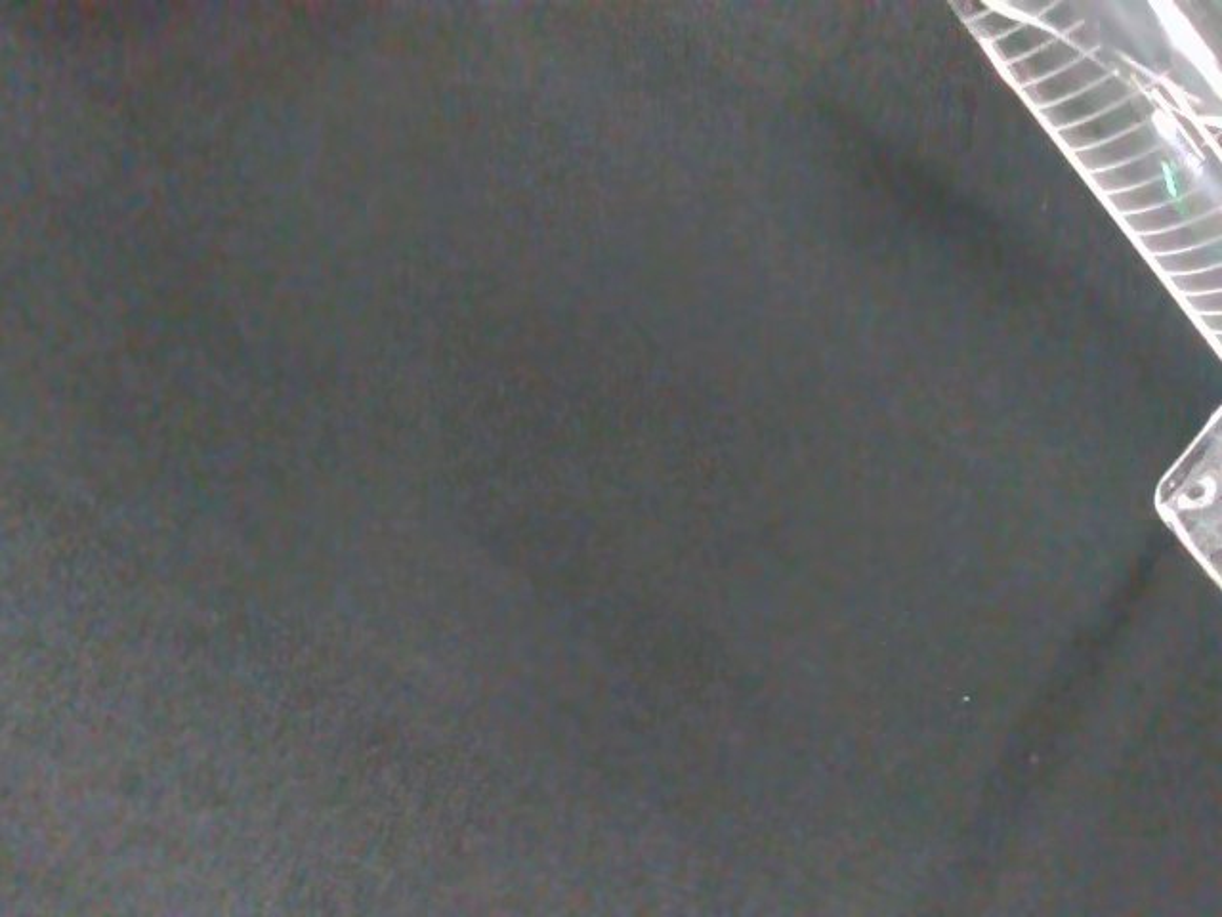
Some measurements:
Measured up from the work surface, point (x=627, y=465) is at 0.0cm.
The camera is 24.0cm above the work surface.
